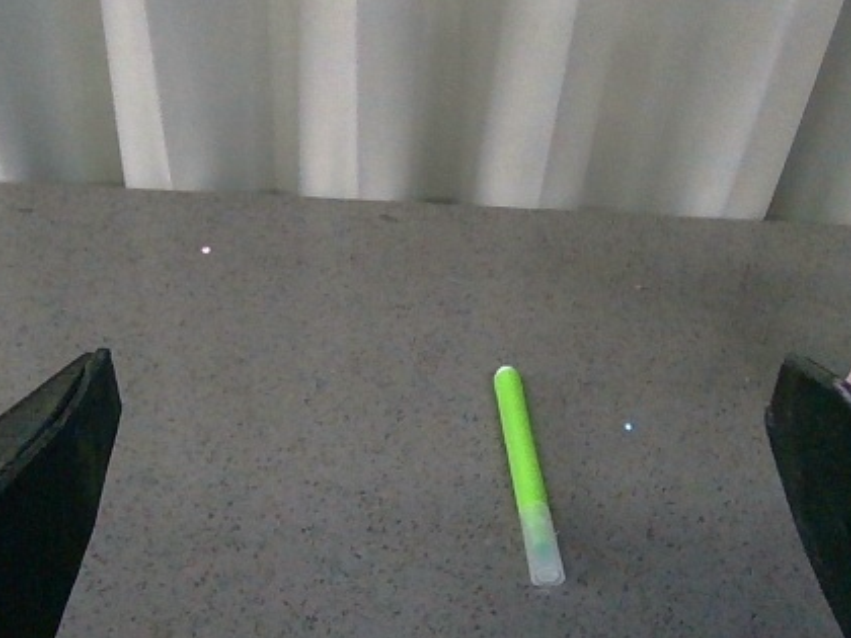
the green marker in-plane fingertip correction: Right 74 mm; down 248 mm
